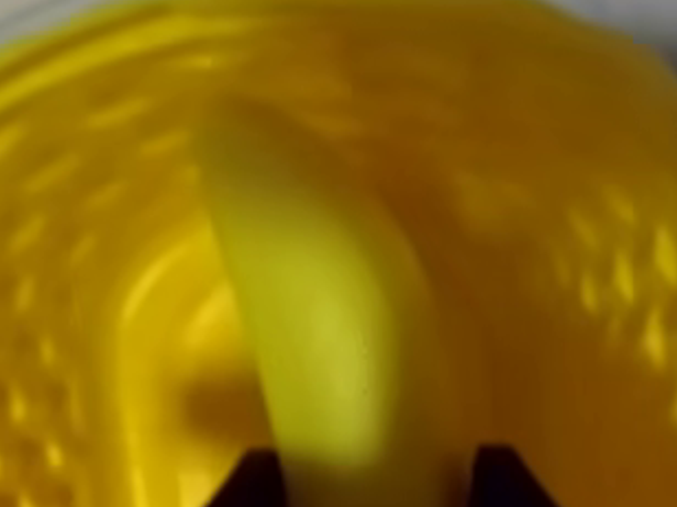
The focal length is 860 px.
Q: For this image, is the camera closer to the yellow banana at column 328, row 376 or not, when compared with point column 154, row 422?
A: yep
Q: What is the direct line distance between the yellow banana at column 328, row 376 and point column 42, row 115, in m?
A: They're about 0.086 metres apart.
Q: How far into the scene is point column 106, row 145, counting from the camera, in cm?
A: Close to 18.8 centimetres.
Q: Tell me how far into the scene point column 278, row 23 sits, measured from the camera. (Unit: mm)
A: I'd estimate 148 millimetres.
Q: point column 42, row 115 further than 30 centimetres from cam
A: nope
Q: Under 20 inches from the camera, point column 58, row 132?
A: yep
